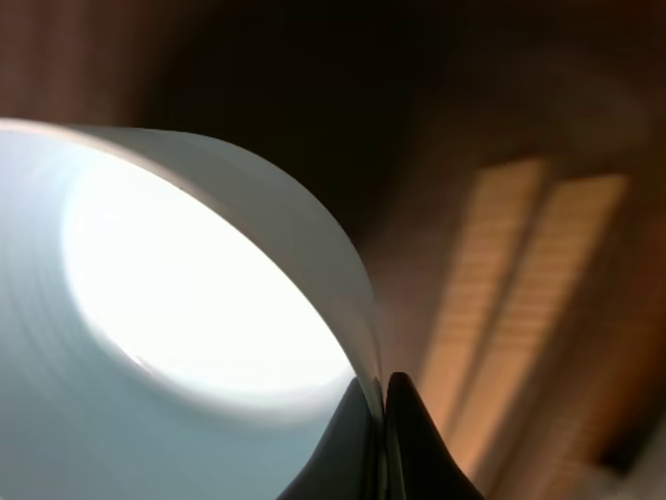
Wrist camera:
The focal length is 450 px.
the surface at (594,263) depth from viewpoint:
17 cm
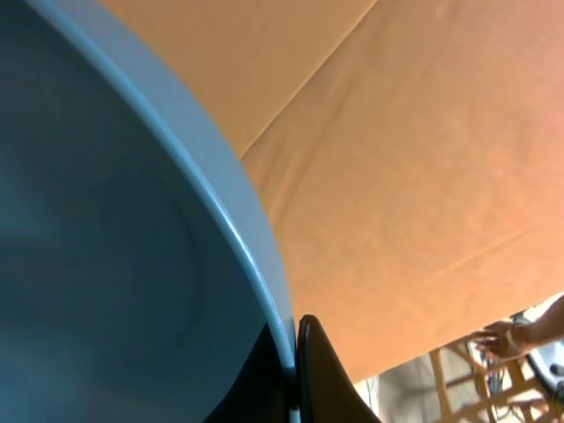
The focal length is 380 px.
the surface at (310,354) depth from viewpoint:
7 cm
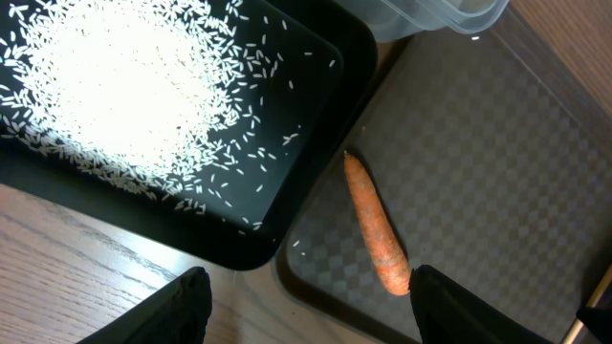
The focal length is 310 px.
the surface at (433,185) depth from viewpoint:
28 cm
